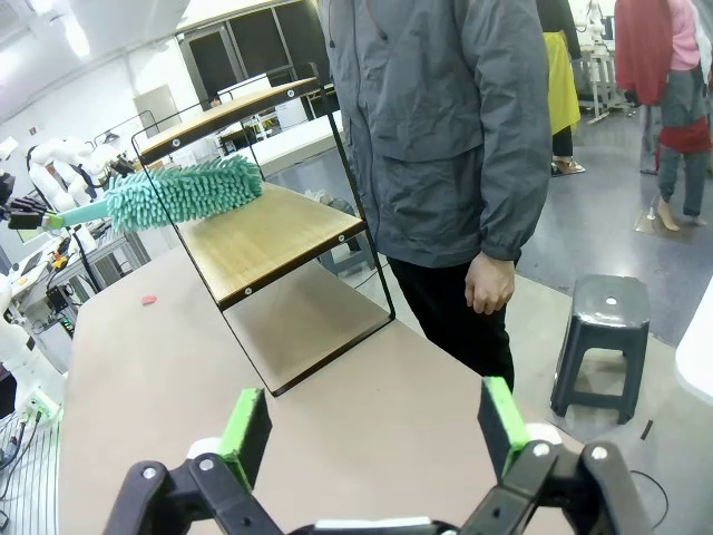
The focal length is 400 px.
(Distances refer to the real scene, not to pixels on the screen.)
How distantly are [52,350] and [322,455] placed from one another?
2.611m

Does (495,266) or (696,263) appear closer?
(495,266)

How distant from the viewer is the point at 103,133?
183.16 inches

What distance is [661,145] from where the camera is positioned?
156.2 centimetres

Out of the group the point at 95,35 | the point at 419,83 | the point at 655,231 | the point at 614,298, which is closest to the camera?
the point at 419,83

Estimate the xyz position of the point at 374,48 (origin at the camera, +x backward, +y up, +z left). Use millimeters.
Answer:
(-553, 356, -27)

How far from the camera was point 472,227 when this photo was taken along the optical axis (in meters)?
0.659

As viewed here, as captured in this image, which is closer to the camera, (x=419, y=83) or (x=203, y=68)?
(x=419, y=83)

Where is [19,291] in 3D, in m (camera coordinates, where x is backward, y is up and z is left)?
(-1.782, -0.083, 2.020)

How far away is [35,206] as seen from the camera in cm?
53.2

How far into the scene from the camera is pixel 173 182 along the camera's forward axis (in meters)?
0.655

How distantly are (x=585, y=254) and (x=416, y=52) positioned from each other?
173.6 cm

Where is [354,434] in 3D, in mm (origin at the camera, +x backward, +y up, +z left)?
(-428, -176, 3)

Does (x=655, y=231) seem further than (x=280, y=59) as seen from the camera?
No

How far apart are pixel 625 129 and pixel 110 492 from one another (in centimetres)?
433.9

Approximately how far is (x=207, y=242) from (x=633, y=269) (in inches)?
73.10

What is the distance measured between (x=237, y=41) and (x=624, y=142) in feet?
19.884

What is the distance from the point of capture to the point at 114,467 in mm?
462

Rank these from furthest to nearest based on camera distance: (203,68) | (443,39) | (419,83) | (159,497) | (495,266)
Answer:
(203,68) → (495,266) → (419,83) → (443,39) → (159,497)

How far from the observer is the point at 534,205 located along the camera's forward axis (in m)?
0.526

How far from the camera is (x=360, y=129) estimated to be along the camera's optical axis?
2.268ft

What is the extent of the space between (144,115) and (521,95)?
6150 mm

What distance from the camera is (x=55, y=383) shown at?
829mm
